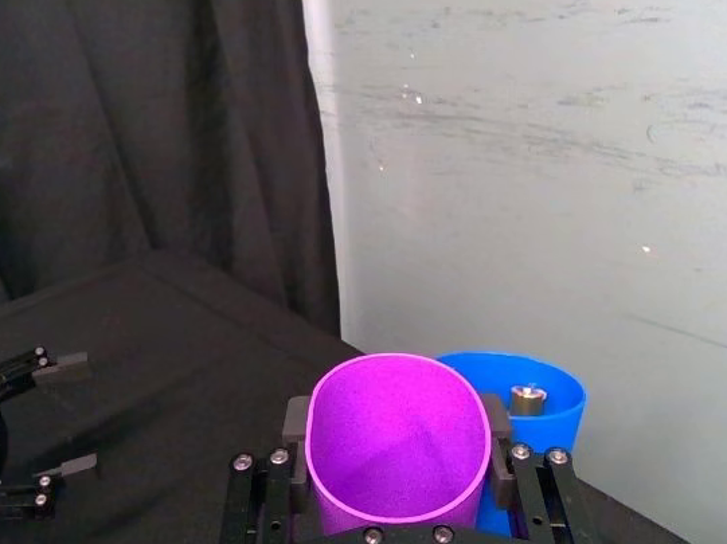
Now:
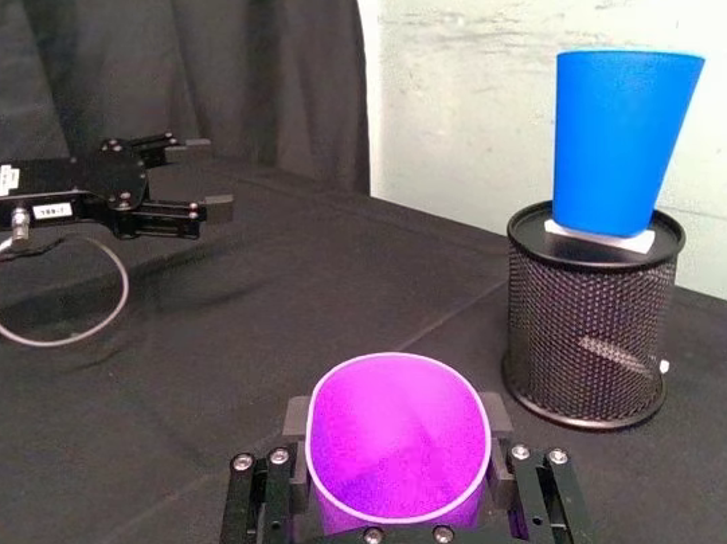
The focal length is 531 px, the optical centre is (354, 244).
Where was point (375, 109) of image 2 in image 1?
[337, 178]
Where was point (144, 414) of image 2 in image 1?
out of view
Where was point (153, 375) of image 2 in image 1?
out of view
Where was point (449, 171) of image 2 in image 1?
[415, 250]
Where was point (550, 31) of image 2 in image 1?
[512, 121]
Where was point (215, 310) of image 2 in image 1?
[102, 543]
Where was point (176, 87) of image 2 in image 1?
[113, 181]
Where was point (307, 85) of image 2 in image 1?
[260, 161]
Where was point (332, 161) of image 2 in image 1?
[292, 237]
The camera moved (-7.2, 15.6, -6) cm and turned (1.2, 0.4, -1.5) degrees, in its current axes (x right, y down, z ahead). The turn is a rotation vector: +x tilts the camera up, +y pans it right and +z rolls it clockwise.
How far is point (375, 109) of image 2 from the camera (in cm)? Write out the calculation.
Same point in image 1: (337, 178)
Lens distortion: small
With the camera's turn undone = (337, 178) rotated by (-1.2, -0.4, 1.5) degrees = (335, 189)
Disparity in y = 189 - 109 = 80 px
Pixels from centre = 189 - 244 = -55 px
Depth = (focal length * move down - pixels from centre * move ahead) / disparity = (531 * 15.6 - (-55) * (-6)) / 80 = (8283.6 - 330) / 80 = 7953.6 / 80 = 99.4 cm
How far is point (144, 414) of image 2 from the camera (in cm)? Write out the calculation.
Same point in image 1: out of view, so can't triangulate
Estimated depth ~ 30.6 cm
